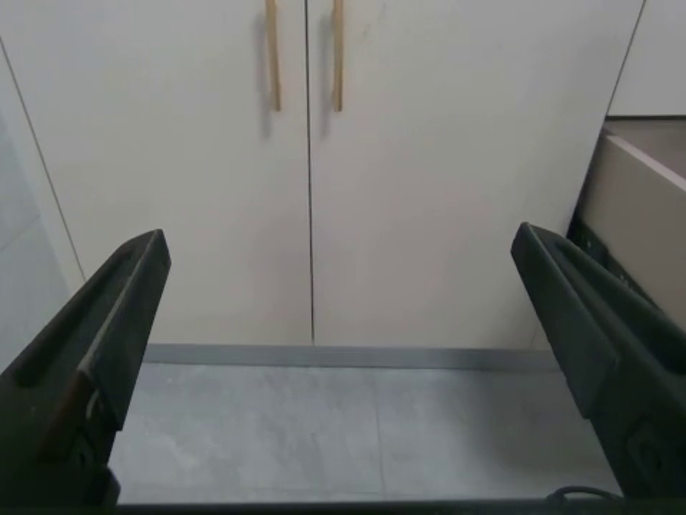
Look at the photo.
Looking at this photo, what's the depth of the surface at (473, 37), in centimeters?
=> That's 59.4 cm.
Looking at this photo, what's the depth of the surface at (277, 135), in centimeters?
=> That's 65.8 cm.
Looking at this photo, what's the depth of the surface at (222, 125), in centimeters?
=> That's 64.6 cm.
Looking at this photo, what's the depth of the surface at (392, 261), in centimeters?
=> That's 78.4 cm.
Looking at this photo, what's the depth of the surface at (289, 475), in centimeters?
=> That's 79.8 cm.
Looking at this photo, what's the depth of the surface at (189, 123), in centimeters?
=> That's 64.3 cm.
